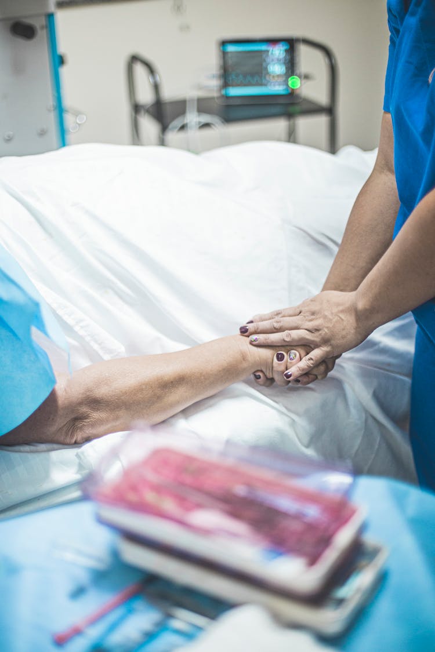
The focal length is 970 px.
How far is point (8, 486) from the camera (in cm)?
140.8
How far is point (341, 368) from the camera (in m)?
1.623
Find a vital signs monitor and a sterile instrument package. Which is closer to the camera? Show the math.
Vital signs monitor: at (260, 70), depth ~ 327.0 cm
Sterile instrument package: at (231, 507), depth ~ 93.1 cm
Comparison: 93.1 < 327.0
Answer: sterile instrument package
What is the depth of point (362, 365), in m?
1.644
